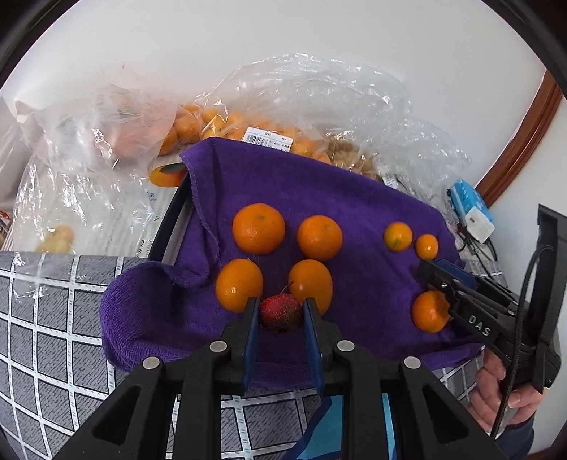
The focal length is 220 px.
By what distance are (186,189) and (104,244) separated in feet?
0.275

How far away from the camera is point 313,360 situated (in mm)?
74

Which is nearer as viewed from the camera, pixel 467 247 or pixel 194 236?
pixel 194 236

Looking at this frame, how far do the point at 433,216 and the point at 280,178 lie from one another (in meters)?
0.220

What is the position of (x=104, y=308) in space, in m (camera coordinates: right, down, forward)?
(-0.096, 0.040, 0.085)

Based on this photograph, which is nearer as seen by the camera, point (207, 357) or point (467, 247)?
point (207, 357)

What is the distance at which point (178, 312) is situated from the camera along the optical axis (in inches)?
4.98

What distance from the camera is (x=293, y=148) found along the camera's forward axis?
24.7 cm

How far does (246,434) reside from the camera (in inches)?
3.70

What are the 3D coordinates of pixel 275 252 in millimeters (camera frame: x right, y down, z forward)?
(-7, 19, 181)

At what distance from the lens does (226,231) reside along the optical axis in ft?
0.590

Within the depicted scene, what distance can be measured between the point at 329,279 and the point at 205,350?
104mm

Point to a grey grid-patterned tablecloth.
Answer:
(50, 322)

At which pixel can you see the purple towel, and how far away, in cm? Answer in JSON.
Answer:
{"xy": [356, 199], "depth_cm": 25.2}

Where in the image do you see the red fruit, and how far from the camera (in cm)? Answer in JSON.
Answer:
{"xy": [280, 311], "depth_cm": 10.5}

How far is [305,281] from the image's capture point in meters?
0.145

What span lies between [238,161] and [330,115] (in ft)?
0.516

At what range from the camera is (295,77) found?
0.233 metres

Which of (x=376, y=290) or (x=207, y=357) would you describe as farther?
(x=376, y=290)

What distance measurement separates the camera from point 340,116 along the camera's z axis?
28.3 centimetres
